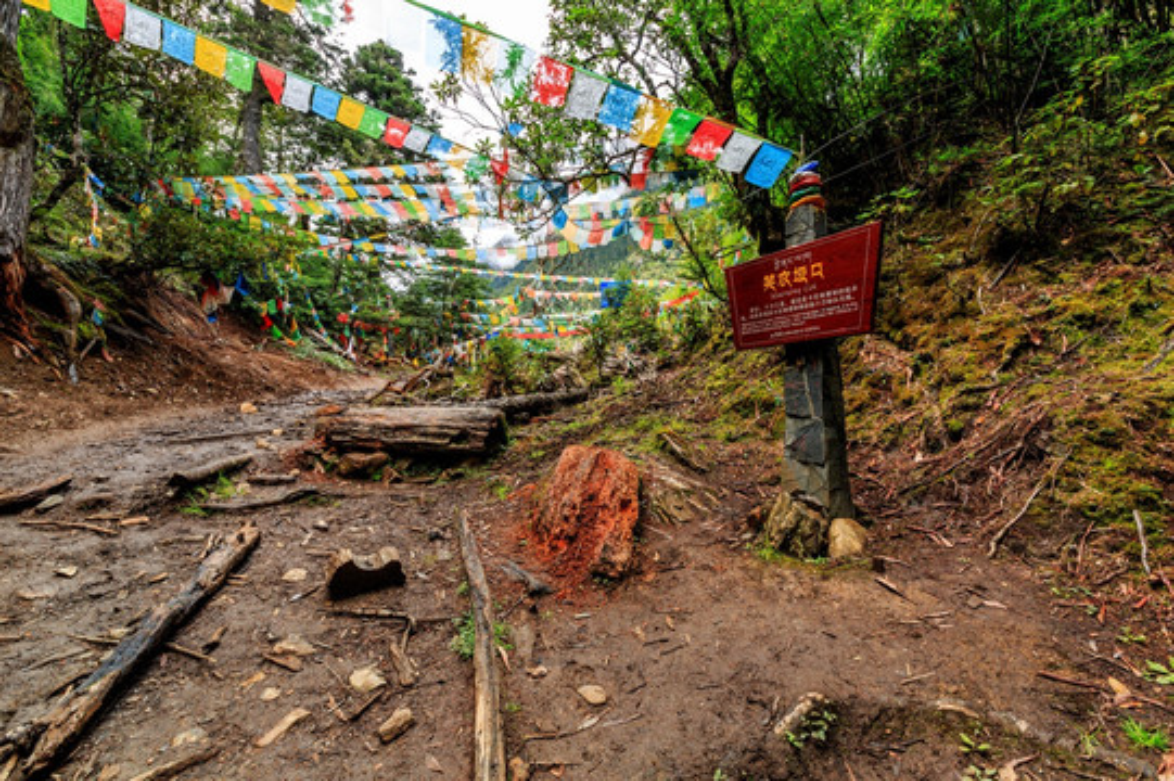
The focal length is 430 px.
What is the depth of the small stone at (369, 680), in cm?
221.5
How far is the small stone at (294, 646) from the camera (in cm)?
244.5
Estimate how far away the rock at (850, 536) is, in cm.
310.2
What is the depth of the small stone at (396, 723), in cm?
194.9
